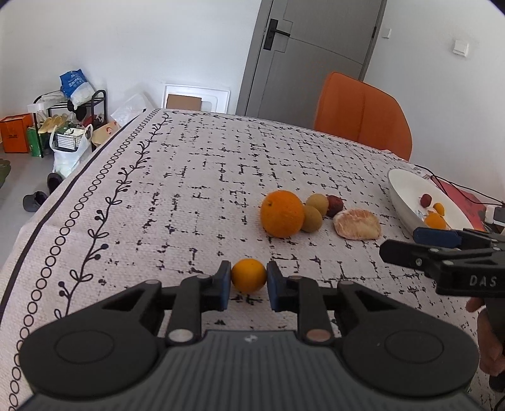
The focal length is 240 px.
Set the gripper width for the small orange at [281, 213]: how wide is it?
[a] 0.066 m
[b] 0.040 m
[b] 0.040 m
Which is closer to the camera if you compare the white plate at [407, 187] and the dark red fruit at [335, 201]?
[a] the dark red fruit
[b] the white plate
[a] the dark red fruit
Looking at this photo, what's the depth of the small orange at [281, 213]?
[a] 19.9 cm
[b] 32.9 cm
[a] 19.9 cm
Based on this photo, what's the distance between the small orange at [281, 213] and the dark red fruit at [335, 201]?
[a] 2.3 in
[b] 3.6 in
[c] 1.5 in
[b] 3.6 in
